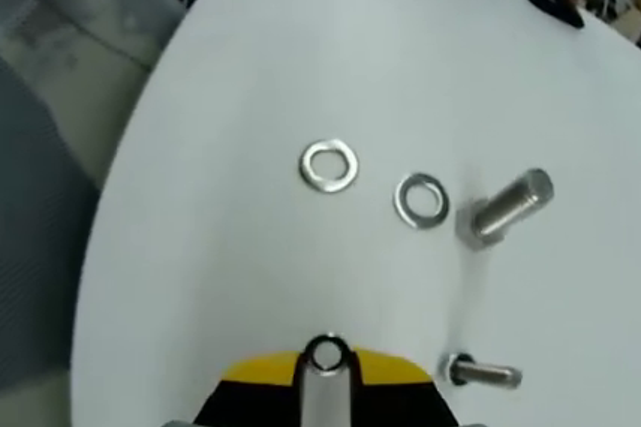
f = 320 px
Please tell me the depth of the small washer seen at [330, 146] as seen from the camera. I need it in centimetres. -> 19.6 centimetres
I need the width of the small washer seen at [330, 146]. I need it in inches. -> 1.4 inches
